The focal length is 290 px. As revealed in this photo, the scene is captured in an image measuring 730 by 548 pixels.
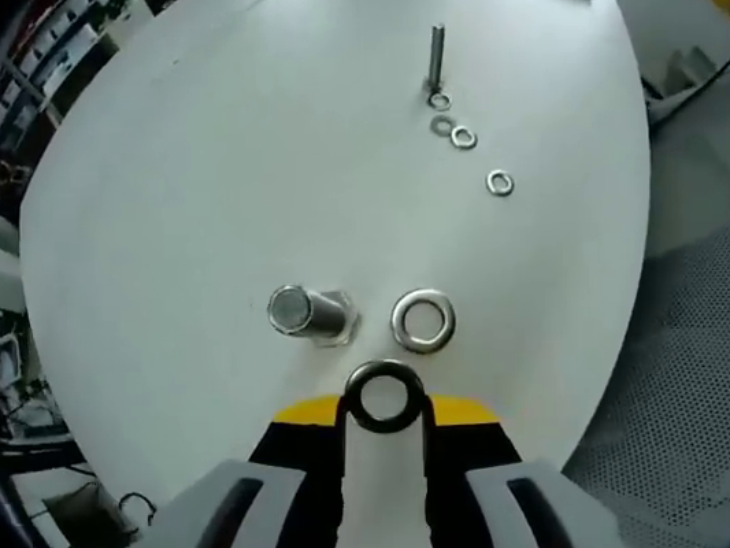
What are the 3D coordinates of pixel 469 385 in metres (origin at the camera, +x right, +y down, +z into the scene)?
(0.058, 0.063, 0.147)

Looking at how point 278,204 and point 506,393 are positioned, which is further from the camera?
point 278,204

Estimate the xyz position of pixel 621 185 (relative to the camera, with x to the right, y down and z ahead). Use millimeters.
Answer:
(205, -71, 157)

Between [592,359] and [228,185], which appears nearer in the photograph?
[592,359]

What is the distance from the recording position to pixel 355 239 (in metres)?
0.174

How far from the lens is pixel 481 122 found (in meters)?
0.182

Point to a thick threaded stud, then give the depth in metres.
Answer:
[307, 314], 0.101 metres

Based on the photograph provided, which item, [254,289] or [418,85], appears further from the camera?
[418,85]

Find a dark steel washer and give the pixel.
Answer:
[385, 377]

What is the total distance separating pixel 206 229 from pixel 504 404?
0.230 metres

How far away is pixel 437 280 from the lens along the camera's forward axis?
16.2 cm

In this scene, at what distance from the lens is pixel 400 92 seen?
19.6 cm

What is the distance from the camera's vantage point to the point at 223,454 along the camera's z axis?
15.4cm

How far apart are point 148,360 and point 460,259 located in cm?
24.1

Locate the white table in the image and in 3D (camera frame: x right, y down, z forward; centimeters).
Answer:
(197, 181), at (-13.9, -7.5, 20.2)

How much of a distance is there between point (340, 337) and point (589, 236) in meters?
0.177

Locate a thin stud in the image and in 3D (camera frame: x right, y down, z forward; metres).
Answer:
[437, 58], at (0.049, -0.152, 0.159)

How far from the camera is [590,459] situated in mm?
119

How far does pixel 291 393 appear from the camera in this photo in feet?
0.521

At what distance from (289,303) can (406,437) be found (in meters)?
0.106

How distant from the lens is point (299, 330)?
0.101 meters
